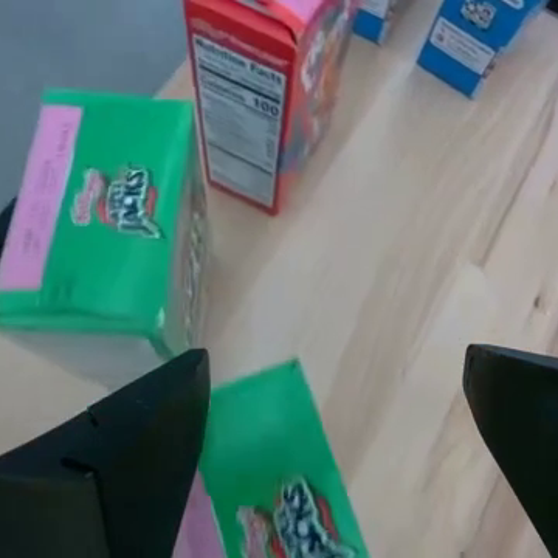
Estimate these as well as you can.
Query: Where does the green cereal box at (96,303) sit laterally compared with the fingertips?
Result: Left by 5.7 centimeters
